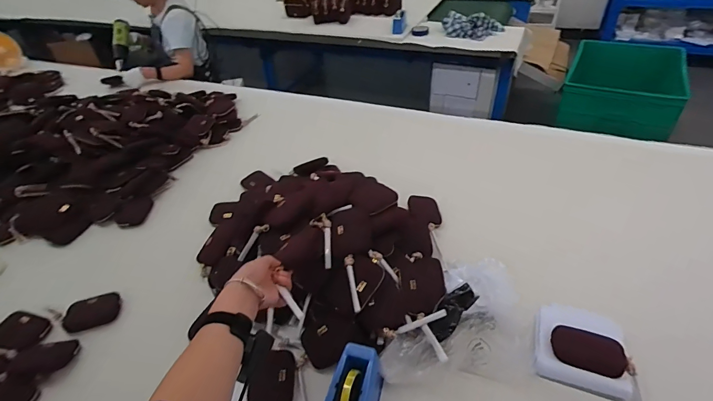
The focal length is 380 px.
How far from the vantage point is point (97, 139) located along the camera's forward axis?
1.30 meters

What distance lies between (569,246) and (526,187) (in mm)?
216

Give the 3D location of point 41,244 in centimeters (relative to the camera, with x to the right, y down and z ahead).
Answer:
(-89.4, 12.4, 108.4)

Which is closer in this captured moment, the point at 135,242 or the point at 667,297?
the point at 667,297

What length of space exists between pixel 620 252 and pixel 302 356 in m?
0.86

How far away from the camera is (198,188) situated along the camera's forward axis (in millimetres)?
1198

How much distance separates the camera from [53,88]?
2.03 meters

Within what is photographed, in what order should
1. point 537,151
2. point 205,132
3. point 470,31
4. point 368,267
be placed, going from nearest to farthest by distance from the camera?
point 368,267 → point 537,151 → point 205,132 → point 470,31

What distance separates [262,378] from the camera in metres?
0.71

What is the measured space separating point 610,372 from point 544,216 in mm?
554

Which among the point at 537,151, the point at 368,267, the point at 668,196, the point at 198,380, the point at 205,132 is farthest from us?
the point at 205,132

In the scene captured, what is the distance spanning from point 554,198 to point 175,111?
1.39m

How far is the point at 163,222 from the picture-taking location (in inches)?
44.00

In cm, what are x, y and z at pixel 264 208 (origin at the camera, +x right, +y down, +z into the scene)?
(-21.1, 1.9, 87.5)

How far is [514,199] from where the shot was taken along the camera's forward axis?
120.1cm

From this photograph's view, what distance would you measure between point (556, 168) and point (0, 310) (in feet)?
5.15

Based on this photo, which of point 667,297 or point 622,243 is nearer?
point 667,297

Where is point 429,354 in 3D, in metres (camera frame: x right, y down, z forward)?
(0.137, 0.288, 0.715)

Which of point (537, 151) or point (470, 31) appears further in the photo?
point (470, 31)

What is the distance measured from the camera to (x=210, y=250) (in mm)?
969

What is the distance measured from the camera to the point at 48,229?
109.6 centimetres

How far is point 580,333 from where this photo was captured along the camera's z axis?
718mm

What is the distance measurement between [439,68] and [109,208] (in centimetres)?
220.6
